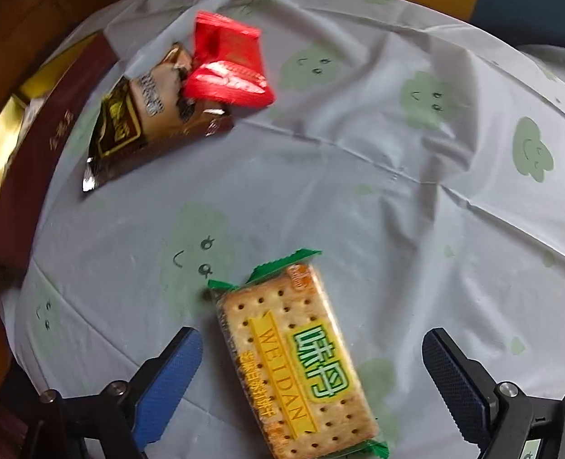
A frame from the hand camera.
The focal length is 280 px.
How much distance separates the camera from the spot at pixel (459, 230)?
14 cm
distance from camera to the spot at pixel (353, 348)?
12 cm
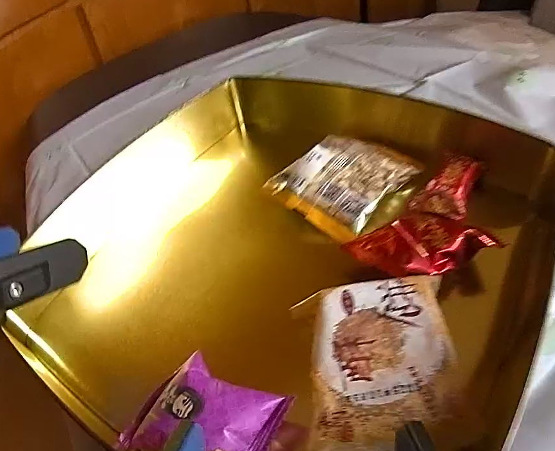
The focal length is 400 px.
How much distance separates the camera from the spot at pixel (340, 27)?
59 cm
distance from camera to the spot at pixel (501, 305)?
19 cm
